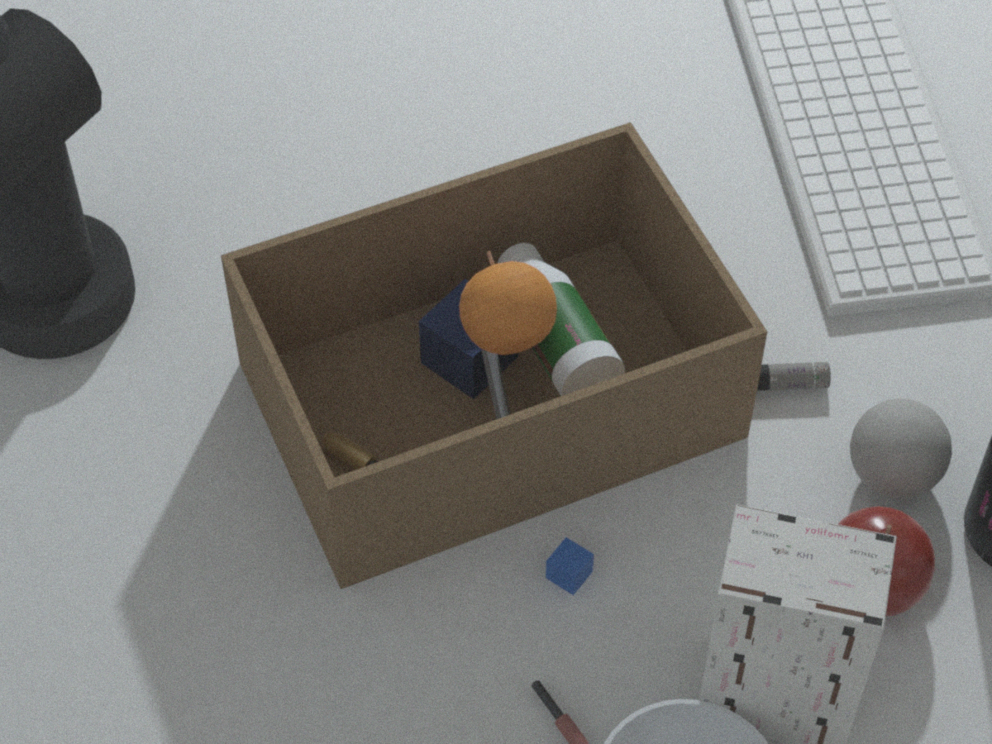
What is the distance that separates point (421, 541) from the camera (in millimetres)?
1282

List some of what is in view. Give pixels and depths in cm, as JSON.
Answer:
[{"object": "plug", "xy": [560, 717], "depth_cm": 122.1}, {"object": "box", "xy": [797, 624], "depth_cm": 110.3}]

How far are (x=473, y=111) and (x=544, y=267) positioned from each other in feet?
0.821

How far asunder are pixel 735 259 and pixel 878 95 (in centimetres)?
19.3

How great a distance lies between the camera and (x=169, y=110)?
5.052 ft

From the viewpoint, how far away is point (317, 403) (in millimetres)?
1371

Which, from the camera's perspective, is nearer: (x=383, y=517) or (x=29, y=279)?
(x=383, y=517)

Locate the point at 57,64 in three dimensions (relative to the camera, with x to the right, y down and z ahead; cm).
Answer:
(-27.7, -19.4, 124.7)

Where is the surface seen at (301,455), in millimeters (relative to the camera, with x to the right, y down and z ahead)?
(-124, 53, 1251)

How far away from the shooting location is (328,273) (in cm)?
134.8

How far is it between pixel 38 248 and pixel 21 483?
0.159 metres

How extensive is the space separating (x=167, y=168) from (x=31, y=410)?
23.7 centimetres

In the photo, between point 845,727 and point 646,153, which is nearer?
point 845,727

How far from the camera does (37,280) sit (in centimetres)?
135.8

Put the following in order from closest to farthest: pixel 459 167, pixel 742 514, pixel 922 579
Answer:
1. pixel 742 514
2. pixel 922 579
3. pixel 459 167

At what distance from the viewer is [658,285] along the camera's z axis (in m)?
1.407

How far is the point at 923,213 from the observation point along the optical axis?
145.5cm

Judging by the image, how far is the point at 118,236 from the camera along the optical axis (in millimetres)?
1421
